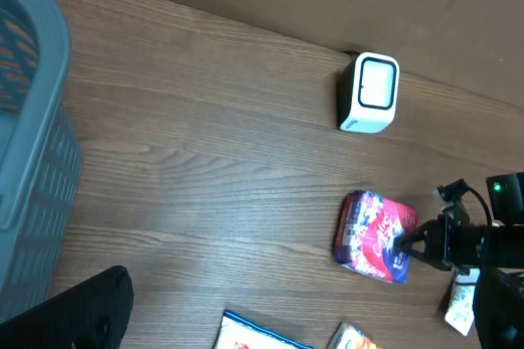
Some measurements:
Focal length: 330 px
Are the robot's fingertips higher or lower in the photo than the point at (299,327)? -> higher
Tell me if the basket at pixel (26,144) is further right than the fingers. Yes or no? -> no
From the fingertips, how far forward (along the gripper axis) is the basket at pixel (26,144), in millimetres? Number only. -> 116
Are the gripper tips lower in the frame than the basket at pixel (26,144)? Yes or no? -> yes
